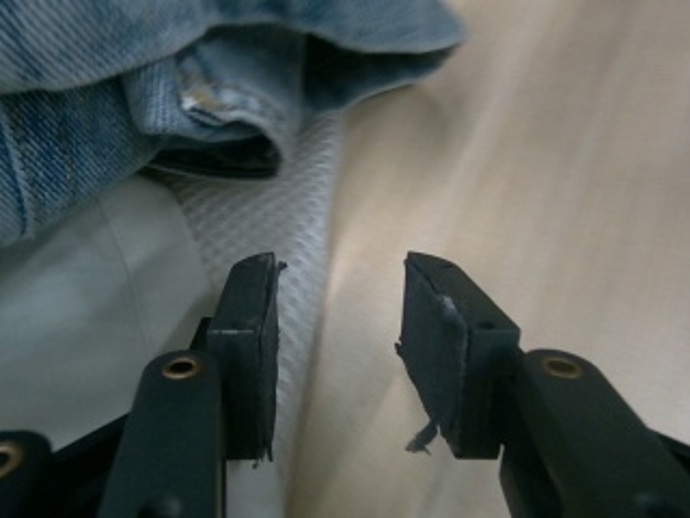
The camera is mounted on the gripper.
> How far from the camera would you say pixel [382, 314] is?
approx. 0.125m
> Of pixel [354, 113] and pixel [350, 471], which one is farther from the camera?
pixel [354, 113]
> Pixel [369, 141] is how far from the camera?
approx. 0.148m
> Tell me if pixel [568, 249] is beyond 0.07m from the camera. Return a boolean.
true
